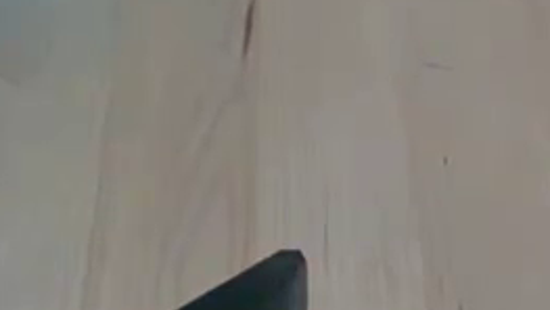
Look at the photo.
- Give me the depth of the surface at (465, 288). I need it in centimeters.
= 18.7
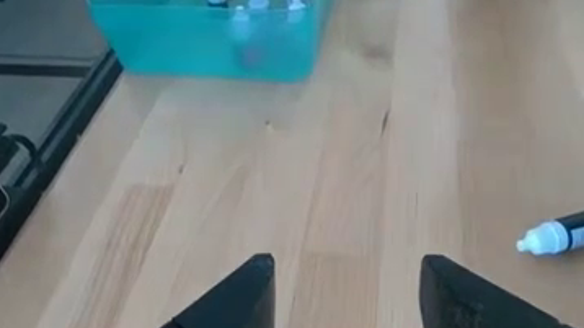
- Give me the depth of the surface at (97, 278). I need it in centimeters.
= 31.2
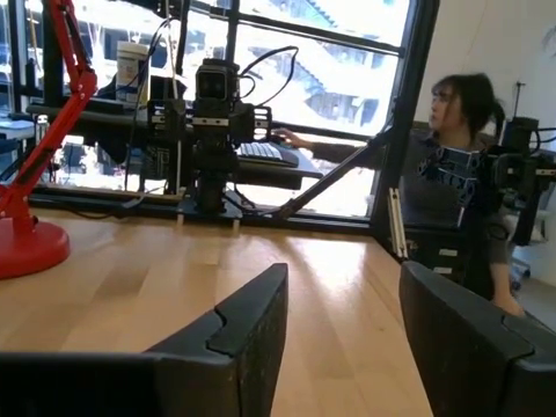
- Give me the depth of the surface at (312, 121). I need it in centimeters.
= 360.3
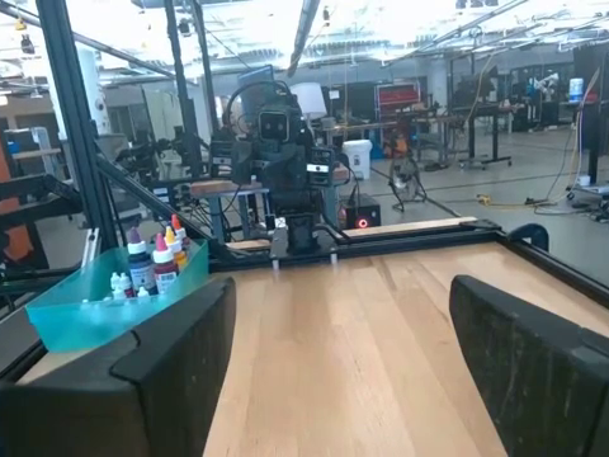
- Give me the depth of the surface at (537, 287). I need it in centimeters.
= 57.5
